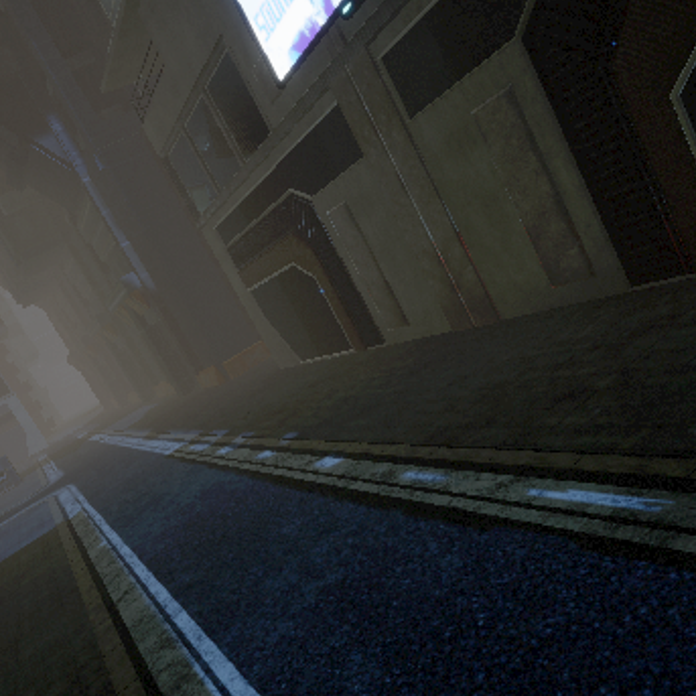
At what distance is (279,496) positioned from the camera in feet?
34.2

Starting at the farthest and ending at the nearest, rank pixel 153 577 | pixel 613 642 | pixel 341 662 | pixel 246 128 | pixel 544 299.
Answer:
1. pixel 246 128
2. pixel 544 299
3. pixel 153 577
4. pixel 341 662
5. pixel 613 642

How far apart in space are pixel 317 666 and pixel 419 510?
7.90 feet

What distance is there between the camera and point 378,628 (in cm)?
552

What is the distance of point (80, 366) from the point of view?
66.0m

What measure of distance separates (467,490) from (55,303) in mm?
62985

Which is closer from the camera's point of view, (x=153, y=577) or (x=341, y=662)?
(x=341, y=662)

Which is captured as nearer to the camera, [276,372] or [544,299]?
[544,299]

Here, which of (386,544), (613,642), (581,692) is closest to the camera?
(581,692)

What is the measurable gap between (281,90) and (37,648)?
1301 centimetres

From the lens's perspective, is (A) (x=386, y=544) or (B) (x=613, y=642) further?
(A) (x=386, y=544)

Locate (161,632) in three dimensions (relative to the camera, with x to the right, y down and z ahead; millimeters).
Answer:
(-2322, 3527, 7630)

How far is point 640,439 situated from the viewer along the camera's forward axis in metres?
6.36

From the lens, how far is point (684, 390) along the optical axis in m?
6.88

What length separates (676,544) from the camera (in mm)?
4755

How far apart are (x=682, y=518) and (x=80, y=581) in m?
10.4

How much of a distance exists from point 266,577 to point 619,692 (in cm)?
475

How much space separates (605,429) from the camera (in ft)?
22.7

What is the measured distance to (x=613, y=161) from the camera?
34.2 feet

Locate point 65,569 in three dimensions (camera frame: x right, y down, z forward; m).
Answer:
(-5.94, 4.66, 12.92)

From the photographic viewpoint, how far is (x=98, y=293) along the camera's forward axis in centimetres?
4258

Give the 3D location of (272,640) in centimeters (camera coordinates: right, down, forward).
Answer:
(-75, 290, 617)

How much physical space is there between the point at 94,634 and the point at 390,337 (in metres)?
11.1
